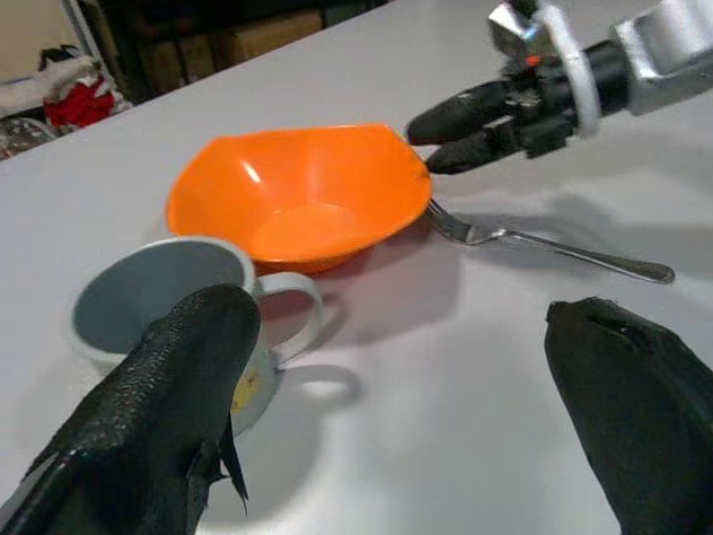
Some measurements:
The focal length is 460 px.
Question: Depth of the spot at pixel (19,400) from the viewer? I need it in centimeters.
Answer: 26.0 cm.

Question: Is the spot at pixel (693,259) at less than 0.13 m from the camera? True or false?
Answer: False.

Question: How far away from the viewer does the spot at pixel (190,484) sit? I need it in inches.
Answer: 2.7 in.

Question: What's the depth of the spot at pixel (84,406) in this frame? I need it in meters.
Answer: 0.062 m.

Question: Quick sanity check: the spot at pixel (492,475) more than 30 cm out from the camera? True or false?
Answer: False.

